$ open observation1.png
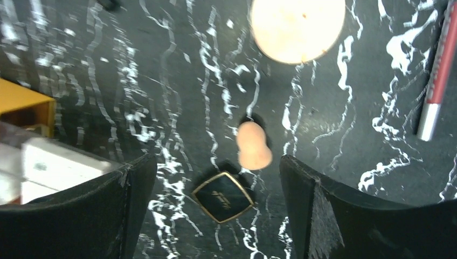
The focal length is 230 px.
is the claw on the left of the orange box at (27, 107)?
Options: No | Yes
No
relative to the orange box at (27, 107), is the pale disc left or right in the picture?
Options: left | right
right
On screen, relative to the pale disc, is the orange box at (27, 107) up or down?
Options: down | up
down
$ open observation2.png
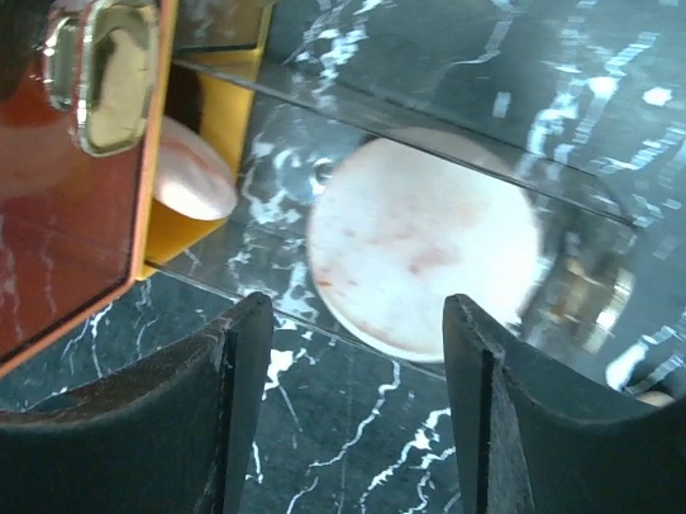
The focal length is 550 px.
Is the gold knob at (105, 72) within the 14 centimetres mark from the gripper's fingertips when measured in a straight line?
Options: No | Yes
Yes
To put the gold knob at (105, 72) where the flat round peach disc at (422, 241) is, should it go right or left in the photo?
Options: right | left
right
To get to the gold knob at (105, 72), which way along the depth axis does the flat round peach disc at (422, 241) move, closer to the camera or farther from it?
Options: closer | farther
closer
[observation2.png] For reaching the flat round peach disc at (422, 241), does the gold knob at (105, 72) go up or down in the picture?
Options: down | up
down
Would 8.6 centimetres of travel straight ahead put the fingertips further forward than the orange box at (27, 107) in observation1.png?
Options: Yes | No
No
